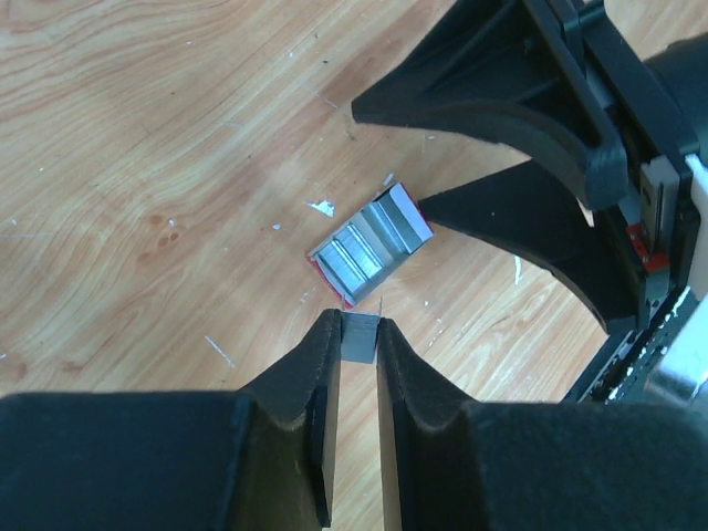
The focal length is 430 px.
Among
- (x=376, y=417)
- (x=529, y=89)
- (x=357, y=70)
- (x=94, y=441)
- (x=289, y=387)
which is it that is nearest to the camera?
(x=94, y=441)

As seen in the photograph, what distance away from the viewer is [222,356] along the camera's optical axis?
8.85 inches

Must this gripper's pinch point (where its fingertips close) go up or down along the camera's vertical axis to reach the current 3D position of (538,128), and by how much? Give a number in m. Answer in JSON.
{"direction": "up", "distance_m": 0.057}

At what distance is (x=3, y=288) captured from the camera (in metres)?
0.19

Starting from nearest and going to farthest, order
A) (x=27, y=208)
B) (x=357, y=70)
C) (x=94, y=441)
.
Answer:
(x=94, y=441), (x=27, y=208), (x=357, y=70)

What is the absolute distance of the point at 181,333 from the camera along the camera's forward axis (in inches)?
8.51

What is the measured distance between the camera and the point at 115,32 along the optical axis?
0.634ft

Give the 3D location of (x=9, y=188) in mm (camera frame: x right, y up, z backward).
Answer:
(-152, 35, -184)

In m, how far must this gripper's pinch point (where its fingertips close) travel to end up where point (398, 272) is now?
0.11

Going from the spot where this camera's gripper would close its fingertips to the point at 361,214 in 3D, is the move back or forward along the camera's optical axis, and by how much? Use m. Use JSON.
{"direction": "forward", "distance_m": 0.093}

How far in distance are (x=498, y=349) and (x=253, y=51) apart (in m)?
0.23

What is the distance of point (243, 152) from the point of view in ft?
0.72

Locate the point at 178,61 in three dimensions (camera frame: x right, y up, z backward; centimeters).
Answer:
(-8.7, 9.9, -20.4)

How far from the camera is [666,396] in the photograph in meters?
0.10

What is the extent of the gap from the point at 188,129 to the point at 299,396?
175mm

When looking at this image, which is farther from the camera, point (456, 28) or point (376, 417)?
point (376, 417)

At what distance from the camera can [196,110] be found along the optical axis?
209mm

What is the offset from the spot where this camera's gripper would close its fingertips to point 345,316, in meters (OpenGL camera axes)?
(-0.004, 0.003, 0.008)

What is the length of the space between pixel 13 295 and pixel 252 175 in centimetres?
11.9

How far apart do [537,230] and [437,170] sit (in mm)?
75

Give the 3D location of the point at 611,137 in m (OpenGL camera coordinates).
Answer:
(0.059, 0.031, -0.101)

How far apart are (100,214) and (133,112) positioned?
50 millimetres

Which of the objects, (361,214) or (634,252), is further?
(361,214)

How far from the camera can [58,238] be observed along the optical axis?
19.2 centimetres

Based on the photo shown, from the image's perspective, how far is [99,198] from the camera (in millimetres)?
197

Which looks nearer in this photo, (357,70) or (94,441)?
(94,441)

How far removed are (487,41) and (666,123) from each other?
6.4 centimetres
